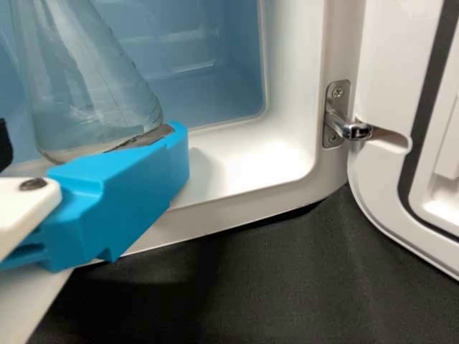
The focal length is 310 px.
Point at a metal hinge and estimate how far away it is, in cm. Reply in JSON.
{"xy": [340, 129], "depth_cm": 14.5}
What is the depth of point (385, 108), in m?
0.129
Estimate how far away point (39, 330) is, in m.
0.151
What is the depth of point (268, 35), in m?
0.195
